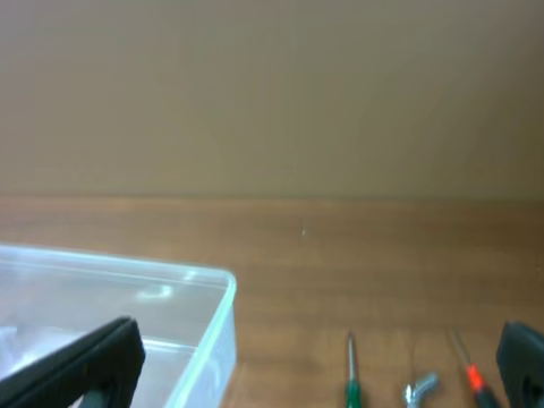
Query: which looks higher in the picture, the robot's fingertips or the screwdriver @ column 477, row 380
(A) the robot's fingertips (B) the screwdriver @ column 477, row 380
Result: (A) the robot's fingertips
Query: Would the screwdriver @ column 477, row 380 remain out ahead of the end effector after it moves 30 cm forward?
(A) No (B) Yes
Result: (A) No
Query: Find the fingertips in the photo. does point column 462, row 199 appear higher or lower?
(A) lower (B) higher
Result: (B) higher
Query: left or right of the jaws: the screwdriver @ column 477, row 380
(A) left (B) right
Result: (B) right
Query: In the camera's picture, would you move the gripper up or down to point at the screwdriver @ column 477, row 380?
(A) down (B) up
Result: (A) down
